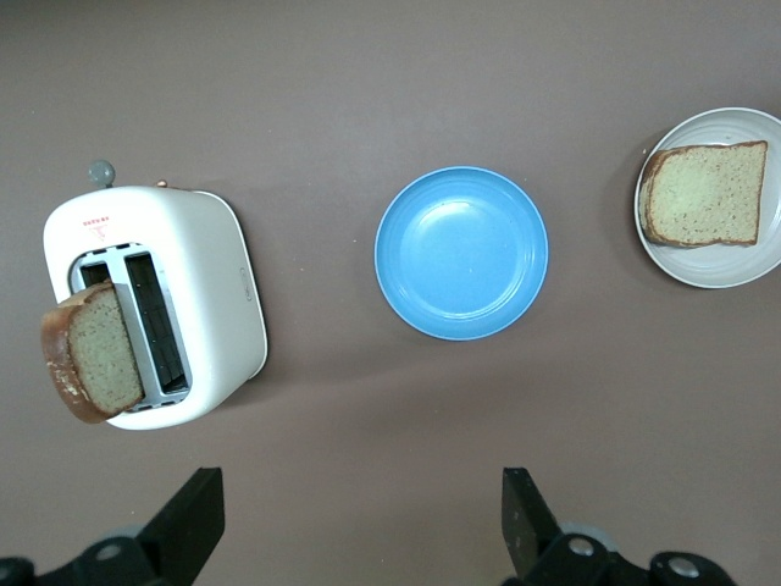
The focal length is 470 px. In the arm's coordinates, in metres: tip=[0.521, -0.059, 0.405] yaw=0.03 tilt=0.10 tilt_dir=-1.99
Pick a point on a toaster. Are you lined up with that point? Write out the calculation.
Toaster: at (215, 293)
Spot straight below the gripper: (399, 291)
Offset right in the picture: about -0.175 m
Offset up in the picture: about 0.019 m
Picture right, in the arm's axes = (cos(yaw), sin(yaw)) = (cos(0.03), sin(0.03)) = (1.000, 0.030)
Picture up, in the arm's axes = (-sin(yaw), cos(yaw)) = (-0.030, 1.000)
Move = offset right * picture right + offset up * picture up = -0.175 * (1.000, 0.030) + 0.019 * (-0.030, 1.000) = (-0.176, 0.014) m
Goal = tip + move = (0.521, -0.059) + (-0.176, 0.014) = (0.345, -0.045) m
Length of the move = sqrt((-0.176)^2 + 0.014^2) = 0.177 m
Lined up (within 0.02 m)? 0.177 >= 0.02, so no
